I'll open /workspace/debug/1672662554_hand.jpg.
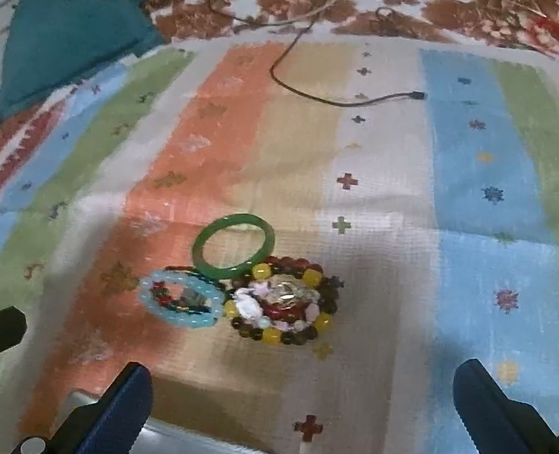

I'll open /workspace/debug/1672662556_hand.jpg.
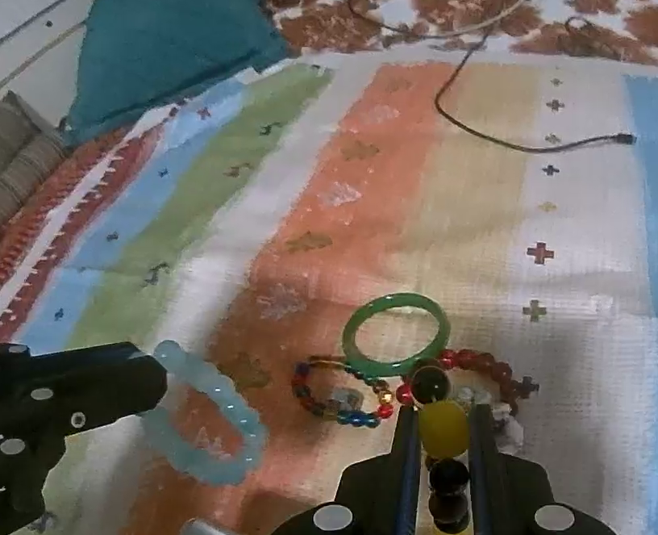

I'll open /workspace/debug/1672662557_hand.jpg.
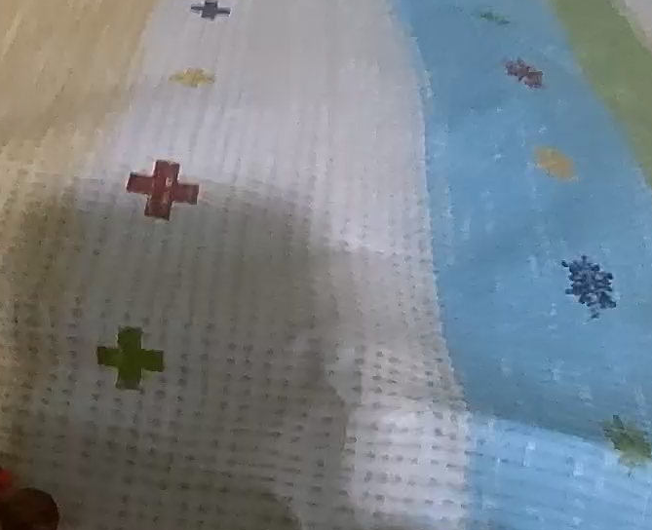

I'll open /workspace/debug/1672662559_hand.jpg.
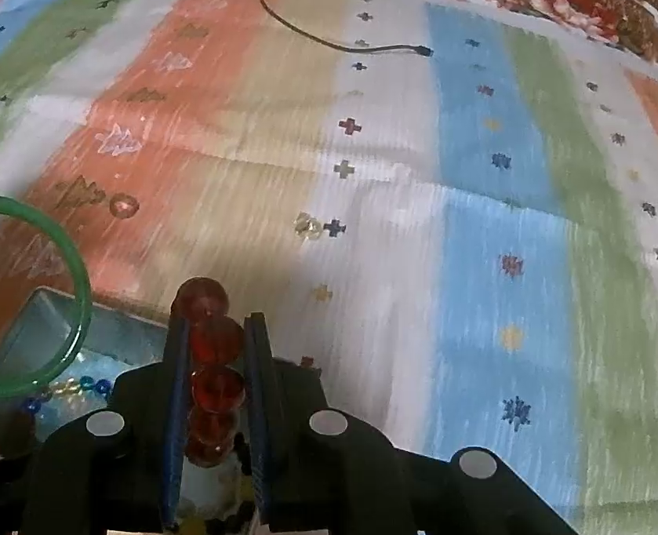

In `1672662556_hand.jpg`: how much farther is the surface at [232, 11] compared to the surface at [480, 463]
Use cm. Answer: 70.8
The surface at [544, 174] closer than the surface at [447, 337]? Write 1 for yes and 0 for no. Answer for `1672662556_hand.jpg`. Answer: 0
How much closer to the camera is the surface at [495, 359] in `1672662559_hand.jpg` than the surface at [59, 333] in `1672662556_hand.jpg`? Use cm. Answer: 14.8
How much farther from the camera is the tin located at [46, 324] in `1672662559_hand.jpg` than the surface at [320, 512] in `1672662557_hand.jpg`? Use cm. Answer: 9.3
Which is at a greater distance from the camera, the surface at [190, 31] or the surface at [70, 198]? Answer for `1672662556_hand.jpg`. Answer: surface at [190, 31]
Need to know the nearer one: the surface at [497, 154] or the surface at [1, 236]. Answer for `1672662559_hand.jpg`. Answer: surface at [1, 236]
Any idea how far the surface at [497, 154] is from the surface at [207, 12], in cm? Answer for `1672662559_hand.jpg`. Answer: 36.5
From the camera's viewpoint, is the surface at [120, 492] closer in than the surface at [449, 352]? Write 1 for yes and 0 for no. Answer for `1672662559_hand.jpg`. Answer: 1
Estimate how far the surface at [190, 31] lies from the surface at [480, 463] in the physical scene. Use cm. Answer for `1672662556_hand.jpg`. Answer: 86.8
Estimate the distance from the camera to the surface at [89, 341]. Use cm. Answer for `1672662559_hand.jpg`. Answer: 24.2
